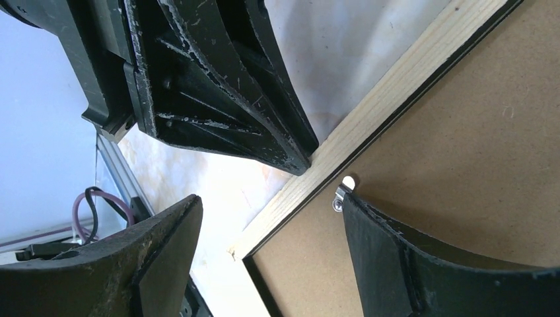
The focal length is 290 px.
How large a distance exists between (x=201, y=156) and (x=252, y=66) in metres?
0.167

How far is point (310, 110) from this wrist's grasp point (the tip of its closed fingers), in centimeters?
6.1

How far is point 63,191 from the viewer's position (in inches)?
22.81

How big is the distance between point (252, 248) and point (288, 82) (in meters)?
0.130

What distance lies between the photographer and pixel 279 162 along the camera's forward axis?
0.150 m

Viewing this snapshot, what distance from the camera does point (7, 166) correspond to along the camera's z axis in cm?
48.8

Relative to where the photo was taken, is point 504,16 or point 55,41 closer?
point 504,16

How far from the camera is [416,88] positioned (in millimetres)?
113

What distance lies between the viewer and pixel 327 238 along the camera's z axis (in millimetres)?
167

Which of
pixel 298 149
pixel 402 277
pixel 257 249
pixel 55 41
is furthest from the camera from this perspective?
pixel 55 41

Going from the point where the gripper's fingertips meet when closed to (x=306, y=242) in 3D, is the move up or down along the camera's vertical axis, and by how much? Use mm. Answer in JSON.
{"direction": "down", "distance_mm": 31}

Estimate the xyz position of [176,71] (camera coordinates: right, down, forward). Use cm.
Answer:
(-4.3, -3.7, 11.9)

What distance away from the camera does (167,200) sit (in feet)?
1.158

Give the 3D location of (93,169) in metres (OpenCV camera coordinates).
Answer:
(-0.391, 0.019, 0.593)

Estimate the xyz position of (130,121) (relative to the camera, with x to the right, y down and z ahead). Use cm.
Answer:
(-6.9, -1.8, 13.1)

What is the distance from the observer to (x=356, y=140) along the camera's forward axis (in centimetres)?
13.6

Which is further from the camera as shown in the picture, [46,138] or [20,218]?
[20,218]

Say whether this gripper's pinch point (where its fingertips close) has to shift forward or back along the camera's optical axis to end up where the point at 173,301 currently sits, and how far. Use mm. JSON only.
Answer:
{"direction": "back", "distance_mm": 41}

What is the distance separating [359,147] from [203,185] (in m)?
0.186

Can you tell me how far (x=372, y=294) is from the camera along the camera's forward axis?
105 mm

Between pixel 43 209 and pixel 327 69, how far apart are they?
67.4cm

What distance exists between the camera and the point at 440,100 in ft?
0.373

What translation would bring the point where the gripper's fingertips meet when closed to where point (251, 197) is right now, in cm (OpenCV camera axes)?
(-1.9, 0.9, 7.9)

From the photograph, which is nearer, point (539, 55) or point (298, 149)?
point (539, 55)

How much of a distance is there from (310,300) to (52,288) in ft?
0.534

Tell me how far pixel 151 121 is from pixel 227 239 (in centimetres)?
16.3

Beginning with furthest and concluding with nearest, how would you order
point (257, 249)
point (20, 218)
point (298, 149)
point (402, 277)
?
point (20, 218) → point (257, 249) → point (298, 149) → point (402, 277)
